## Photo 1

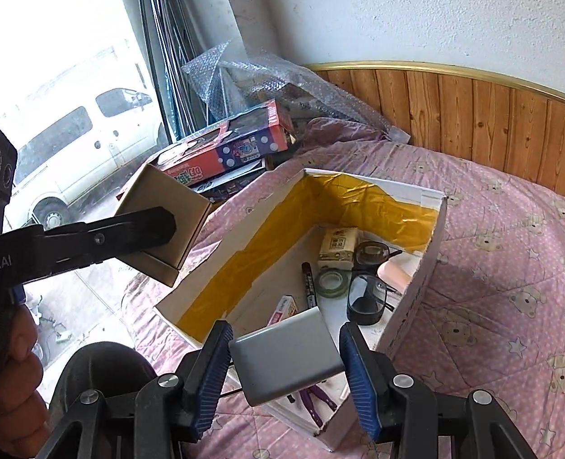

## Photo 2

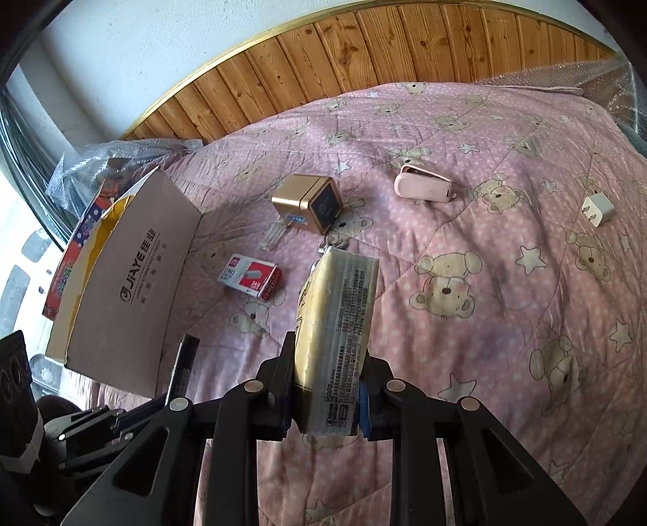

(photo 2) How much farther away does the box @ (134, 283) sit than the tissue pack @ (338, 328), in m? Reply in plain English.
Something like 0.140 m.
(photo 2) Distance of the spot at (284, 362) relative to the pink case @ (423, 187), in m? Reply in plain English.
My estimate is 0.208 m.
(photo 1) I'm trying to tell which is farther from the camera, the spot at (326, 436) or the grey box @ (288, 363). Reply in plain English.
The spot at (326, 436) sits farther back.
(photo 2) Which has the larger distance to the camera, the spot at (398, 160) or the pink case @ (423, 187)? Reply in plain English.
The spot at (398, 160) lies farther out.
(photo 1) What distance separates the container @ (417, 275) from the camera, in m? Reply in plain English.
The container @ (417, 275) sits about 0.224 m away.
